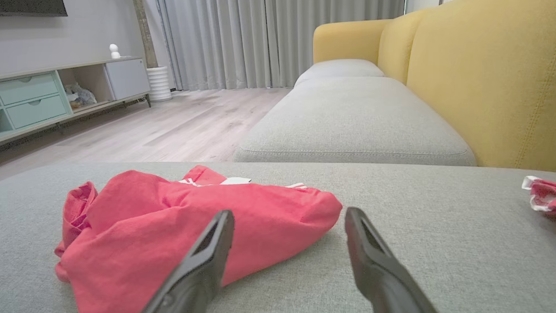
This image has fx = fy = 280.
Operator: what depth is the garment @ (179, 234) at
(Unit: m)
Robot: 0.19 meters
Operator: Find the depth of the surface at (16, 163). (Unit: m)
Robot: 1.71 meters
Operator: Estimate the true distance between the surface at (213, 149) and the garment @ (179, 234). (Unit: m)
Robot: 1.53 meters
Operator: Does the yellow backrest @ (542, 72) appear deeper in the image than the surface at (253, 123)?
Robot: No
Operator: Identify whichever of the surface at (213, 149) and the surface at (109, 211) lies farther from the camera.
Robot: The surface at (213, 149)
